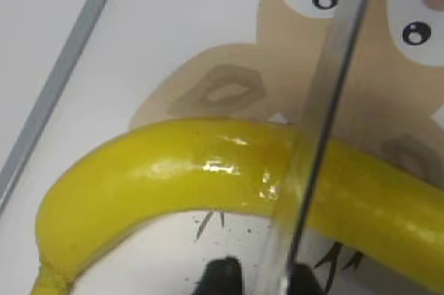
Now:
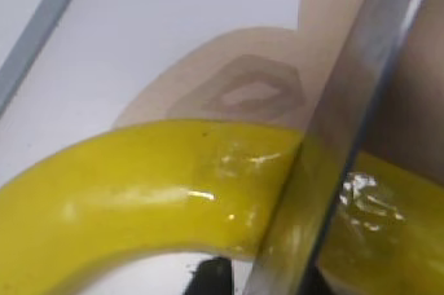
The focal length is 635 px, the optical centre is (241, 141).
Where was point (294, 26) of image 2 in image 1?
[254, 41]
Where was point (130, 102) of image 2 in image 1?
[142, 107]
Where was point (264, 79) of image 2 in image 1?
[236, 82]
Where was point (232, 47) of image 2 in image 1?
[211, 62]
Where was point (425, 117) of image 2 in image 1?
[350, 99]
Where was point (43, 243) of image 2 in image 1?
[98, 206]
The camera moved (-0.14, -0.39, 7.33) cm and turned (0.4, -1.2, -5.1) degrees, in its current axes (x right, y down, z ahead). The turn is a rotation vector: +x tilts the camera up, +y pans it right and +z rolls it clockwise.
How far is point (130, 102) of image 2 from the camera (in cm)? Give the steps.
Same point in image 1: (142, 107)
Lens distortion: small
With the camera's turn undone = (142, 107) rotated by (-0.4, 1.2, 5.1) degrees = (159, 103)
Disparity in x = 159 - 130 = 29 px
Pixels from centre = 159 - 241 = -82 px
Depth = (focal length × move right - pixels from centre × move ahead) / disparity = (635 × (-0.14) - (-82) × 7.33) / 29 = (-88.9 - (-601.06)) / 29 = 512.16 / 29 = 17.7 cm
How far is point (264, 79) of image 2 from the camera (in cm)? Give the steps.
Same point in image 1: (236, 82)
Lens distortion: small
With the camera's turn undone = (236, 82) rotated by (-0.4, 1.2, 5.1) degrees = (254, 87)
Disparity in x = 254 - 264 = -10 px
Pixels from centre = 254 - 241 = 13 px
Depth = (focal length × move right - pixels from centre × move ahead) / disparity = (635 × (-0.14) - 13 × 7.33) / (-10) = (-88.9 - 95.29) / (-10) = -184.19 / (-10) = 18.4 cm
